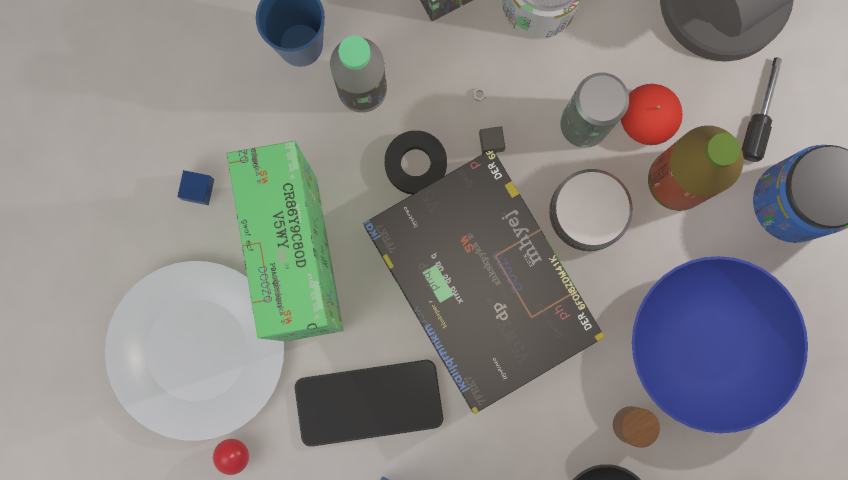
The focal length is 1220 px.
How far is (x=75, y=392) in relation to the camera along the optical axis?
129.4 cm

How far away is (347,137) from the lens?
4.334 ft

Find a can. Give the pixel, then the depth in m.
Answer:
[591, 210], 1.279 m

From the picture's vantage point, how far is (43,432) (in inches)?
50.78

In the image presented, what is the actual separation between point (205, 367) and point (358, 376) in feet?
0.53

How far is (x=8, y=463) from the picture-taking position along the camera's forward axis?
50.65 inches

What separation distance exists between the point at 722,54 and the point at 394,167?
1.209ft

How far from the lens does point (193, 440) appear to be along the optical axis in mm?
1275

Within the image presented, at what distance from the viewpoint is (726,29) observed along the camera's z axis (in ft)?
3.99

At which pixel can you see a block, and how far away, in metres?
[492, 139], 1.297 metres

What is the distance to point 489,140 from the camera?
4.255 ft

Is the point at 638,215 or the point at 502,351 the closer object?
the point at 502,351

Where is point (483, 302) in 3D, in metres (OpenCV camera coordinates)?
(0.060, 0.063, 1.237)

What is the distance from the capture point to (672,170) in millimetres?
1195

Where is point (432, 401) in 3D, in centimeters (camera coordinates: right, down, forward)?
(0.9, 17.0, 128.6)

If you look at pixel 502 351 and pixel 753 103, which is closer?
pixel 502 351

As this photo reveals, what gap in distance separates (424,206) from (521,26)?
226 millimetres

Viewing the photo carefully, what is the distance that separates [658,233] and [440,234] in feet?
0.80
